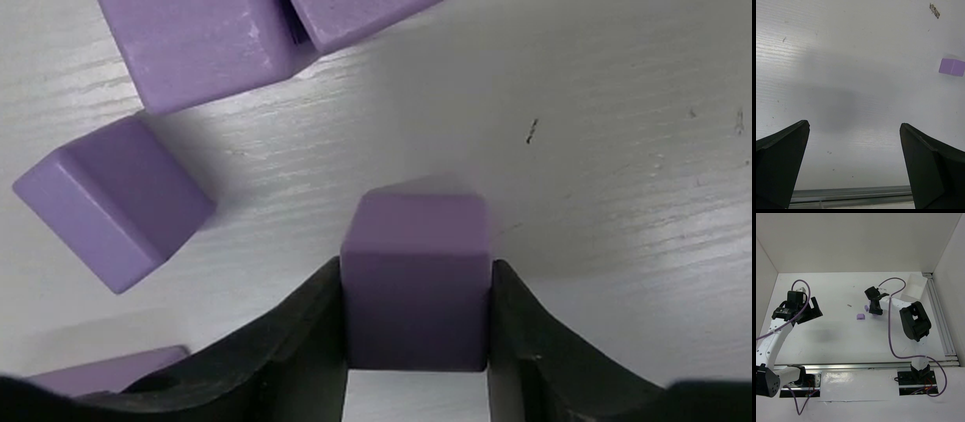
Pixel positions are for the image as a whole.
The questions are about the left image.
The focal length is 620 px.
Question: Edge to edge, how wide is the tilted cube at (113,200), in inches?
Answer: 1.2 inches or so.

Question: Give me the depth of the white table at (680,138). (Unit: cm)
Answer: Looks like 14.0 centimeters.

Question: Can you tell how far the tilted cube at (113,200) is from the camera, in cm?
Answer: Approximately 12.0 centimeters.

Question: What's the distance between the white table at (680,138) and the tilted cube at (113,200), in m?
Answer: They're about 0.121 meters apart.

